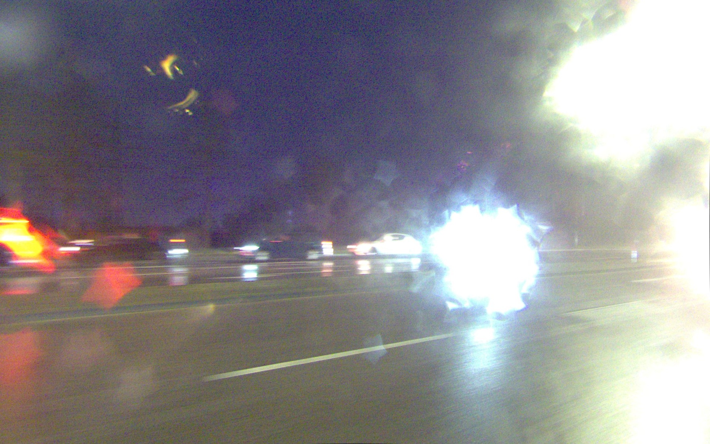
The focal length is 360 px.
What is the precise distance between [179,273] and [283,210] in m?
24.4

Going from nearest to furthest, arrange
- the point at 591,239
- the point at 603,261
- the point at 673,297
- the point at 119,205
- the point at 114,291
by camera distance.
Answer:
1. the point at 114,291
2. the point at 673,297
3. the point at 603,261
4. the point at 119,205
5. the point at 591,239

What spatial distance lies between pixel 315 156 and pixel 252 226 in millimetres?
8203

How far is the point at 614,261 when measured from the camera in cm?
1560

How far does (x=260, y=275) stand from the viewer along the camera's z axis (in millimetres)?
10705

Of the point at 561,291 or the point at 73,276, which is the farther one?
the point at 73,276

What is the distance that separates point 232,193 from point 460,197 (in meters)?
28.2

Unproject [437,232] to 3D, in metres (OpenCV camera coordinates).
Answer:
(9.76, 0.92, 44.35)

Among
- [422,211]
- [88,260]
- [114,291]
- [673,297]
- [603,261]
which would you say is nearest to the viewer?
[114,291]

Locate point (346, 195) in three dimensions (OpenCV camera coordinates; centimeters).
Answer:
(-104, -259, 3383)

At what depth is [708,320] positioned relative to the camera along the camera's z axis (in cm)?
617

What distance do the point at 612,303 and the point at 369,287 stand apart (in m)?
5.14

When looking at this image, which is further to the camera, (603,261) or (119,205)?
(119,205)

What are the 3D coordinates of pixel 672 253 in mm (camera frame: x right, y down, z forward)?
(18658, 1647, 21584)

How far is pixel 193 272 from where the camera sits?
11039mm

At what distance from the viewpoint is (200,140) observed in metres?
29.7

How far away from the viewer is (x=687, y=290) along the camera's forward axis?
9246 mm

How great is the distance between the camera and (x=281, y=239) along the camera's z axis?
17.7 metres

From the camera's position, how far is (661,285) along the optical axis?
10.1 m

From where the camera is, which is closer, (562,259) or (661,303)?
(661,303)

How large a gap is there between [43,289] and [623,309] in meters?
10.9

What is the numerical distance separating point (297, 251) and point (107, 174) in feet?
63.5

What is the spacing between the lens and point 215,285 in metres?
7.76
